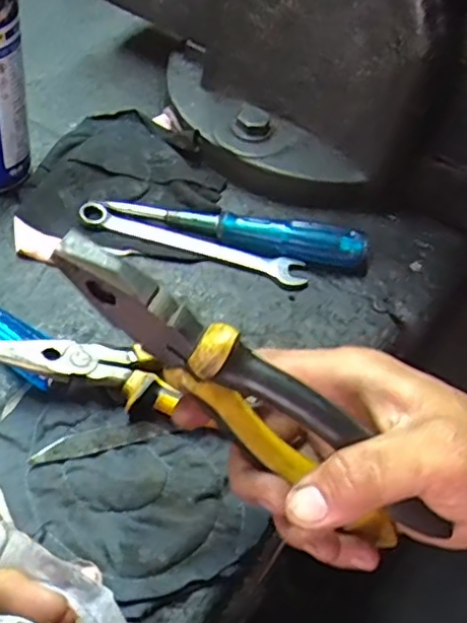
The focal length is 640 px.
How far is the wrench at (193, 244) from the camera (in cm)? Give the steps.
Edges: (80, 208), (307, 279)
Actual span across the view ≈ 17.2 cm
Apparent span = sqrt((307 - 80)^2 + (279 - 208)^2) = 238 px
Depth = focal length * actual span / apparent span = 640 * 17.2 / 238 = 46.3 cm
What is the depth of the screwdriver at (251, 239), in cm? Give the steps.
Edges: (104, 206), (367, 253)
Actual span across the view ≈ 19.1 cm
Apparent span = sqrt((367 - 104)^2 + (253 - 206)^2) = 267 px
Depth = focal length * actual span / apparent span = 640 * 19.1 / 267 = 45.8 cm
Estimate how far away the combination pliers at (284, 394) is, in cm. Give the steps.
Edges: (53, 255), (452, 523)
Actual span across the view ≈ 19.9 cm
Apparent span = sqrt((452 - 53)^2 + (523 - 255)^2) = 481 px
Depth = focal length * actual span / apparent span = 640 * 19.9 / 481 = 26.5 cm
